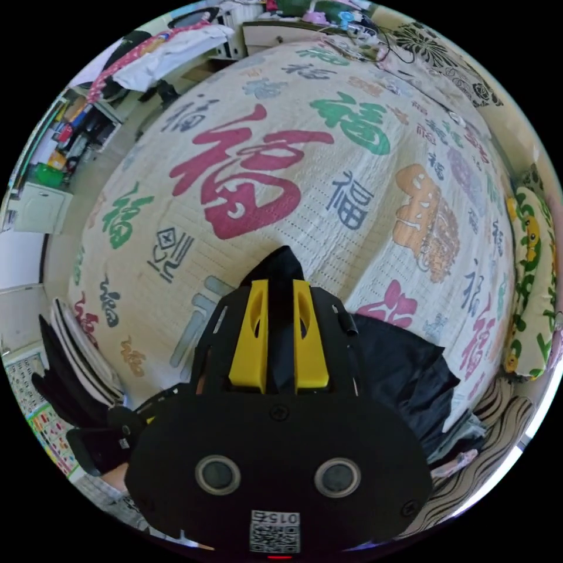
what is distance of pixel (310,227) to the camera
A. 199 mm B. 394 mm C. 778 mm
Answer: A
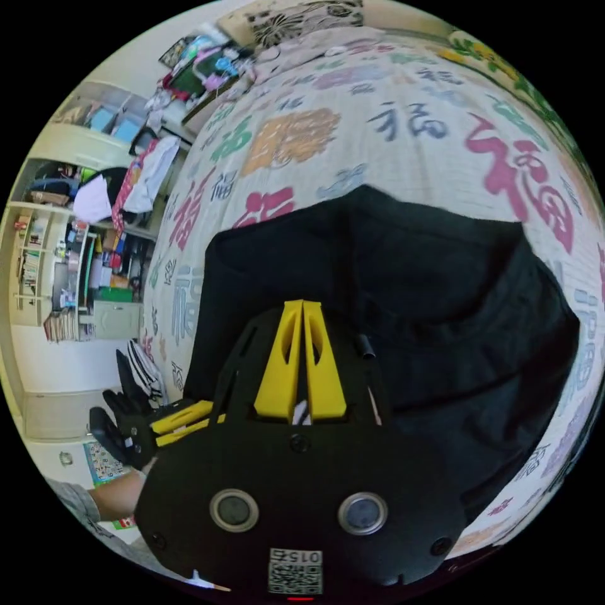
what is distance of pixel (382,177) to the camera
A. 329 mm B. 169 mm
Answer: B
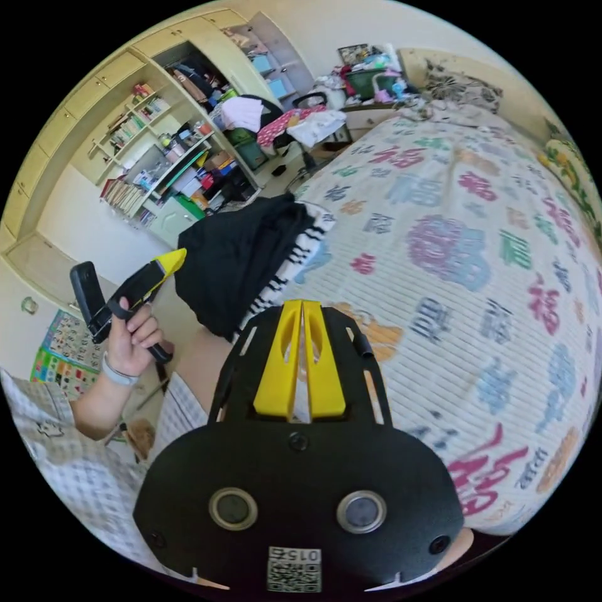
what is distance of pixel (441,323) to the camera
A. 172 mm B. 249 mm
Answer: B
